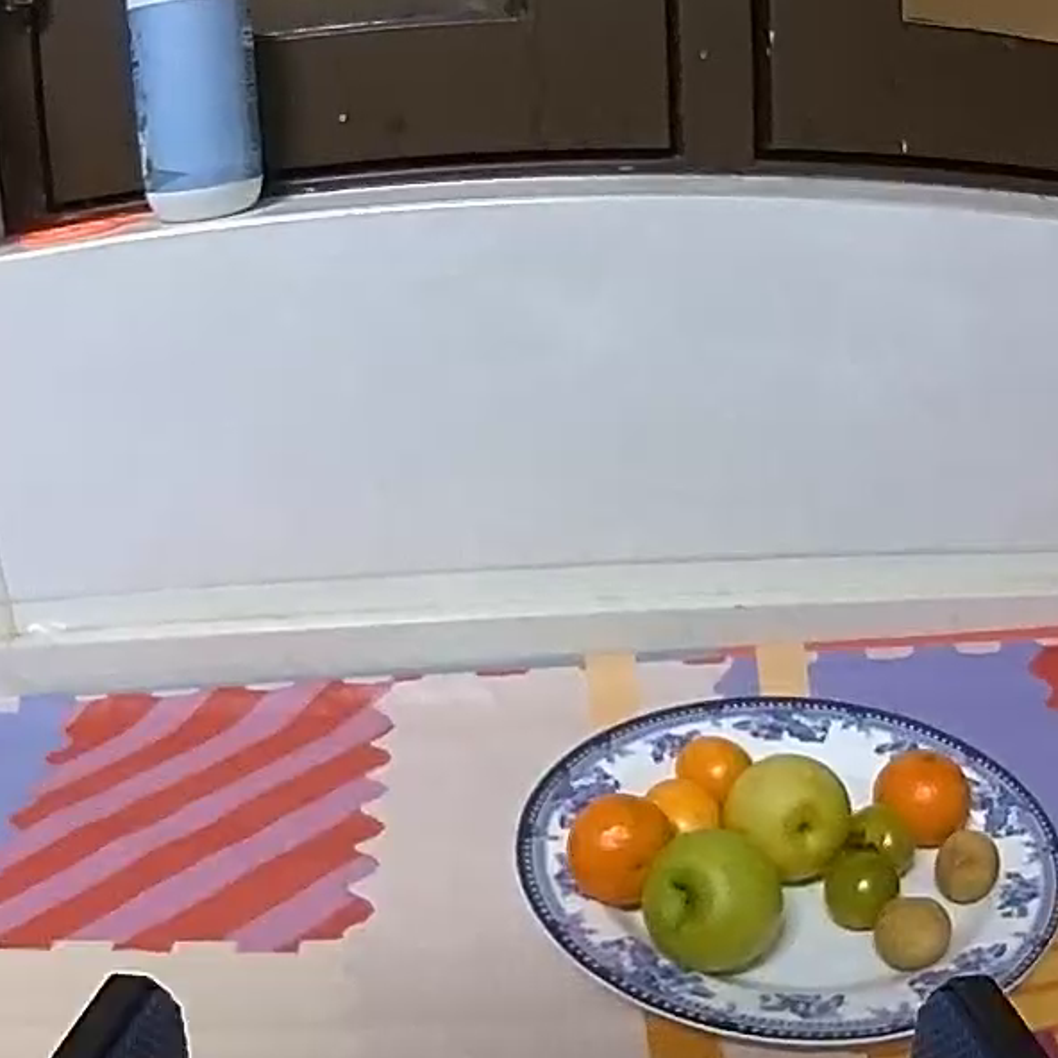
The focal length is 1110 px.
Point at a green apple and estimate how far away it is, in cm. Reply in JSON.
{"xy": [706, 898], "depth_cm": 36.4}
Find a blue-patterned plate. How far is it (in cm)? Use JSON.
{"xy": [824, 985], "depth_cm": 36.5}
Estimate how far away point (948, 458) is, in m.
0.54
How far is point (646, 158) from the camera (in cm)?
52.3
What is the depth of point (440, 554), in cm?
55.1
